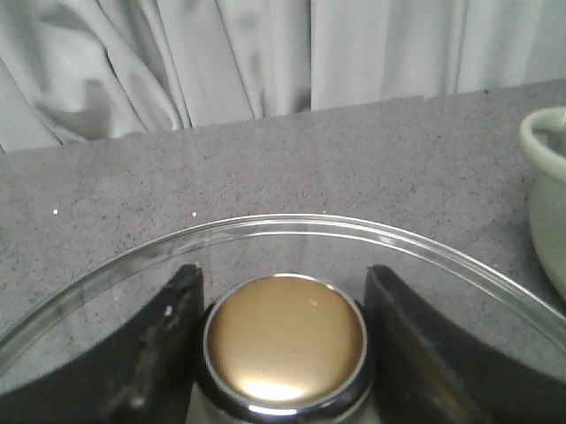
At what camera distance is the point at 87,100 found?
19.69 inches

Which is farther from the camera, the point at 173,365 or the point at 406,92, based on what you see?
the point at 406,92

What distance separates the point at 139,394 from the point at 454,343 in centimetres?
5.7

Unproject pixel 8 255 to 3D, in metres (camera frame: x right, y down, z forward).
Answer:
(-0.236, 0.053, 0.377)

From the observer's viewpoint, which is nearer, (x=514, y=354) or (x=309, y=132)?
(x=514, y=354)

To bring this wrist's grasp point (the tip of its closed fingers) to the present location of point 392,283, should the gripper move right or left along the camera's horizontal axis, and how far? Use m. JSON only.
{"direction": "right", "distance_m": 0.028}

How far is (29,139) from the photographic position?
1.733 feet

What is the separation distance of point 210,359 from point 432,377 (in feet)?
0.146

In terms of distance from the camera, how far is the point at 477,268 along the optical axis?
0.199m

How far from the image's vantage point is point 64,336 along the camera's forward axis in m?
0.251

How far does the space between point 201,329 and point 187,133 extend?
0.455 meters

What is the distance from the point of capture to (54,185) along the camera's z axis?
46.3cm

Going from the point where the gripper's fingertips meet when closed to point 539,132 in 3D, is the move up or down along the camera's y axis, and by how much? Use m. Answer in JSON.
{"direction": "up", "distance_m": 0.065}

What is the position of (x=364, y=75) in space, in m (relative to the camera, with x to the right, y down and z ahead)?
(0.098, -0.143, 0.525)

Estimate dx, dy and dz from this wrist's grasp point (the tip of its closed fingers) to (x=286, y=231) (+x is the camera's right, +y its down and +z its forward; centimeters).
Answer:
(0.2, -1.3, 12.0)

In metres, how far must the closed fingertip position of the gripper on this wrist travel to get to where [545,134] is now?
0.194

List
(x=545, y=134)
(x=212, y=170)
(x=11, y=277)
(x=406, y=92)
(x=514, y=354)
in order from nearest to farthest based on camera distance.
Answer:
(x=514, y=354)
(x=545, y=134)
(x=11, y=277)
(x=212, y=170)
(x=406, y=92)

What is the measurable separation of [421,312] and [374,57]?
460 mm

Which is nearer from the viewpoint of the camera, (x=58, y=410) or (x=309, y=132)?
(x=58, y=410)

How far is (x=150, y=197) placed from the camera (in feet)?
1.401

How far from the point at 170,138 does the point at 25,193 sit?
16.3 centimetres

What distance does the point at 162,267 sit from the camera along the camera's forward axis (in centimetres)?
22.4

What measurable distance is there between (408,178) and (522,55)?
0.808 ft

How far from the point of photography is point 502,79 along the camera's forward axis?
53.9cm

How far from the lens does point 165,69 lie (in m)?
0.515

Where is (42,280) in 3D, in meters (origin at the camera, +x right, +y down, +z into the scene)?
(-0.191, 0.068, 0.348)

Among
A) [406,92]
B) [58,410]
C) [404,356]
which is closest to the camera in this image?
[58,410]
